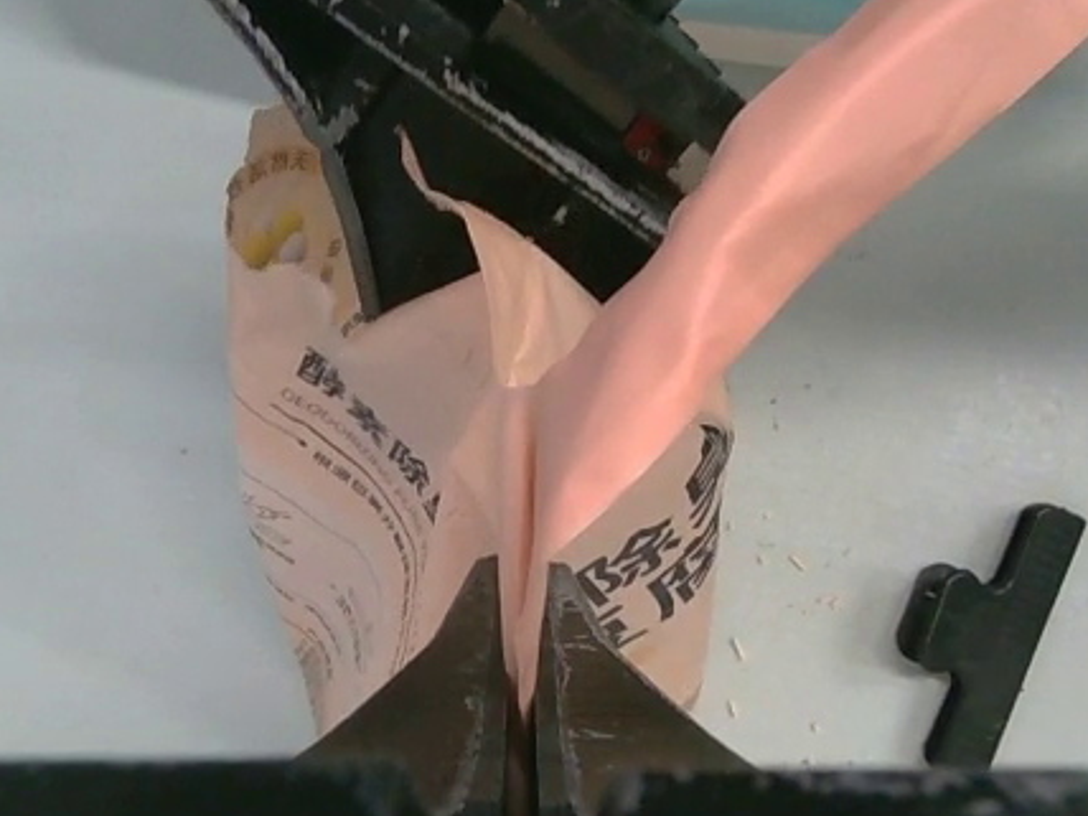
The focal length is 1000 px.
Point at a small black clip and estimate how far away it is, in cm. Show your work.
Position in the image: (969, 629)
Opposite edges: (911, 603), (1034, 651)
Span in pixels = sqrt((1034 - 911)**2 + (651 - 603)**2) = 132 px
True span ~ 4.4 cm
Distance = focal length * true span / span in pixels = 1000 * 4.4 / 132 = 33.3 cm
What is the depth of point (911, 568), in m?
0.36
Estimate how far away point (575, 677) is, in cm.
9.9
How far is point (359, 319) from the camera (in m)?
0.19
